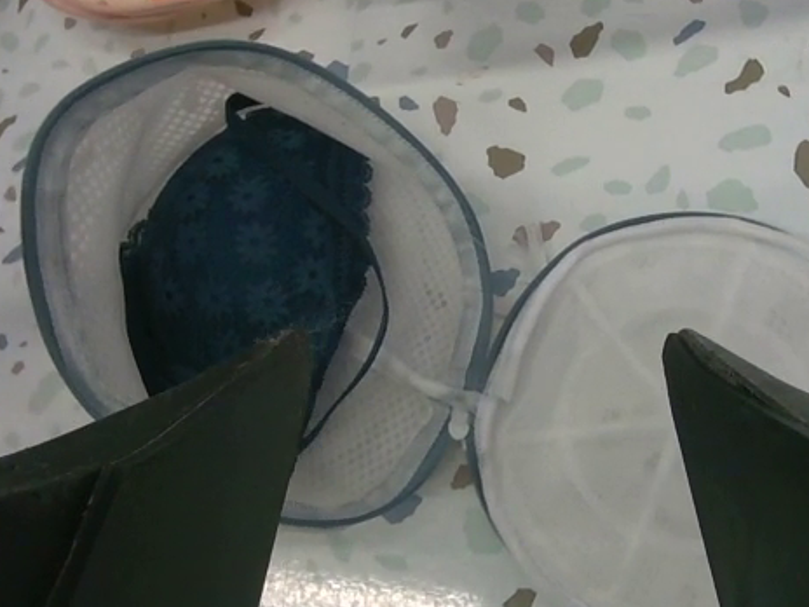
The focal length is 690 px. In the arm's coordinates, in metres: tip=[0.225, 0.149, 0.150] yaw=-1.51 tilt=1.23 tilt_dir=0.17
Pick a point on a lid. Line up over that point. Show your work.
Lid: at (616, 393)
Where the gripper would land: (590, 418)
Offset right in the image ~ 0.011 m
Offset up in the image ~ 0.009 m
Image right, in the arm's axes = (cos(yaw), sin(yaw)) = (cos(-1.51), sin(-1.51)) = (0.061, -0.998)
Image up, in the arm's axes = (-sin(yaw), cos(yaw)) = (0.998, 0.061)
Move = offset right * image right + offset up * image up = 0.011 * (0.061, -0.998) + 0.009 * (0.998, 0.061) = (0.010, -0.010) m
Goal = tip + move = (0.225, 0.149) + (0.010, -0.010) = (0.235, 0.139) m
Length of the move = sqrt(0.010**2 + (-0.010)**2) = 0.014 m
Lined up already (within 0.02 m)? 0.014 < 0.02, so yes
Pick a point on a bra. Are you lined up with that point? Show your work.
Bra: at (250, 271)
Where the gripper would land: (590, 418)
Offset right in the image ~ -0.105 m
Offset up in the image ~ 0.046 m
Image right, in the arm's axes = (cos(yaw), sin(yaw)) = (cos(-1.51), sin(-1.51)) = (0.061, -0.998)
Image up, in the arm's axes = (-sin(yaw), cos(yaw)) = (0.998, 0.061)
Move = offset right * image right + offset up * image up = -0.105 * (0.061, -0.998) + 0.046 * (0.998, 0.061) = (0.040, 0.108) m
Goal = tip + move = (0.225, 0.149) + (0.040, 0.108) = (0.265, 0.257) m
Length of the move = sqrt(0.040**2 + 0.108**2) = 0.115 m
Lined up (within 0.02 m)? 0.115 >= 0.02, so no
